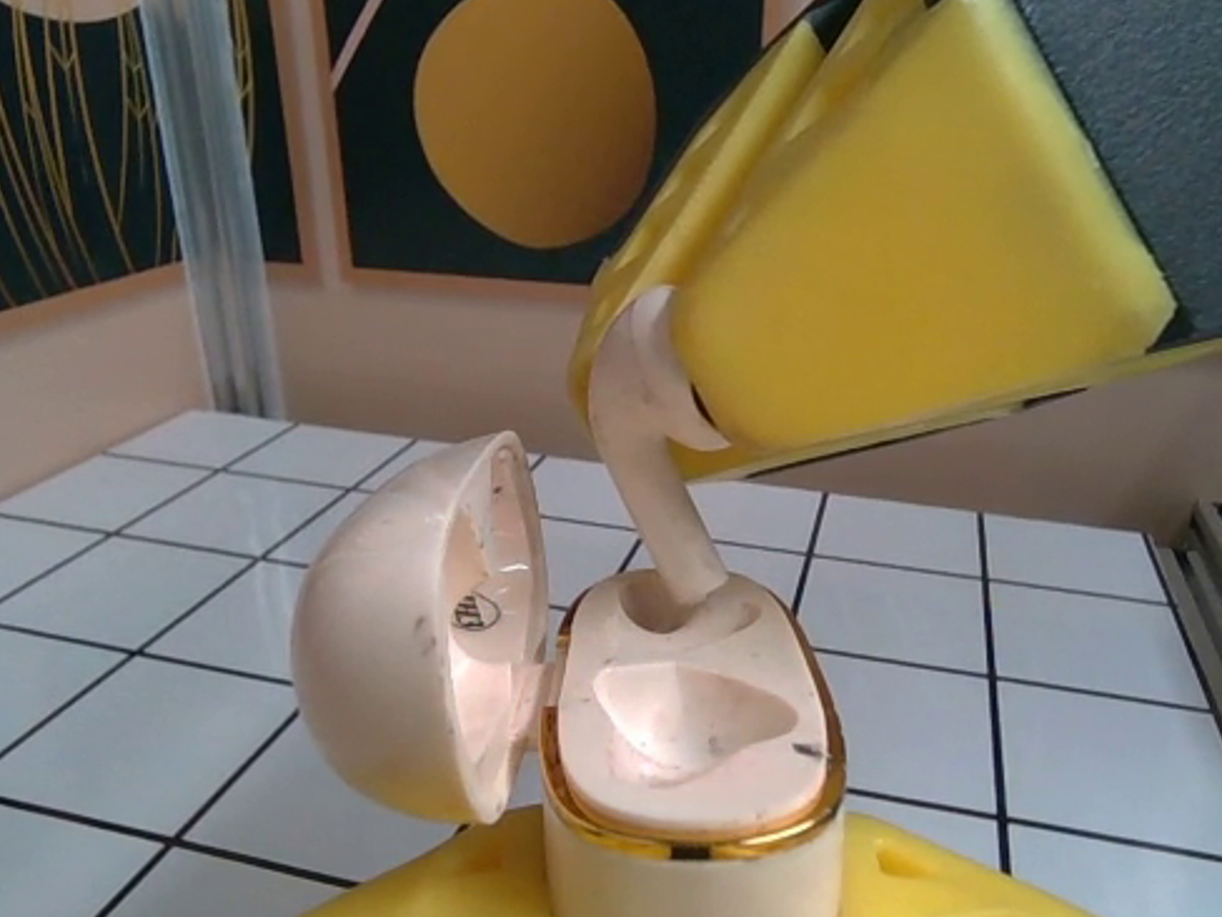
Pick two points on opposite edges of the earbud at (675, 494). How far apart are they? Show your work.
Real span ≈ 2.7 cm
Edge pixels: (620, 315), (707, 598)
Apparent span = sqrt((707 - 620)^2 + (598 - 315)^2) = 296 px
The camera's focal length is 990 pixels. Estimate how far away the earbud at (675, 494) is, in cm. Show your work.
Distance = focal length * real span / apparent span = 990 * 2.7 / 296 = 9.0 cm
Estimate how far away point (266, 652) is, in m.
0.478
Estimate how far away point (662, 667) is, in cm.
8.0
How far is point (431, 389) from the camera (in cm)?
78.4
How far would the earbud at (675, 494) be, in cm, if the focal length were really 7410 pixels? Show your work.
Distance = focal length * real span / apparent span = 7410 * 2.7 / 296 = 67.6 cm
